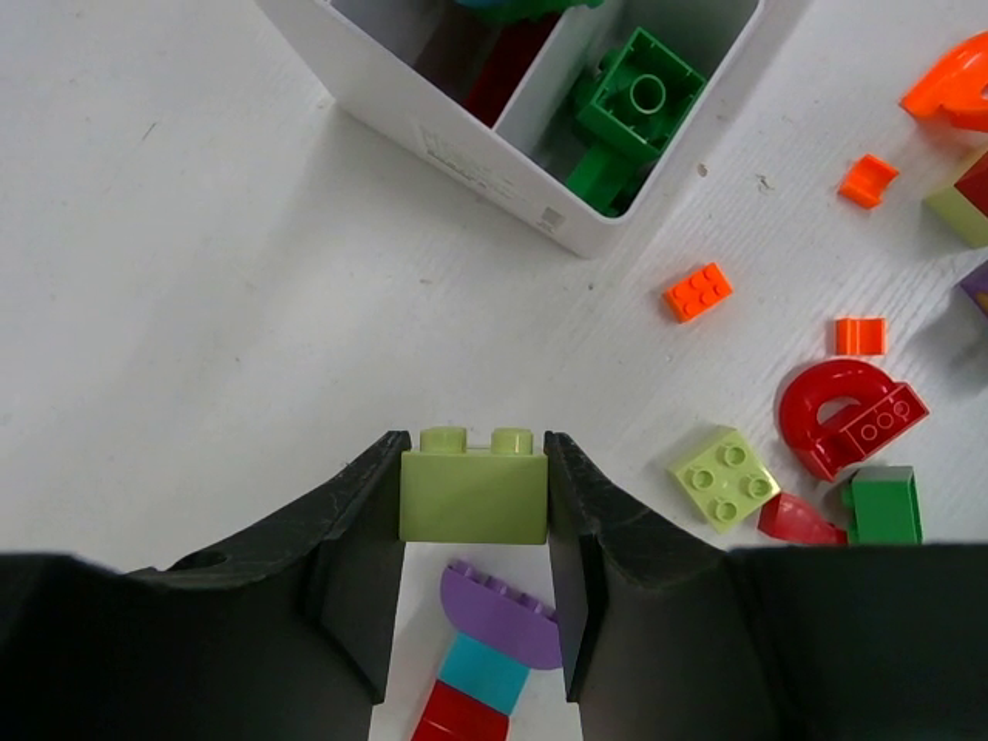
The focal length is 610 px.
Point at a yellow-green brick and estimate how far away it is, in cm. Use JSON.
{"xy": [465, 494], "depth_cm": 12.9}
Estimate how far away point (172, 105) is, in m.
0.276
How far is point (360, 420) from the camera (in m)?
0.271
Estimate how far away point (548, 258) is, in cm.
26.8
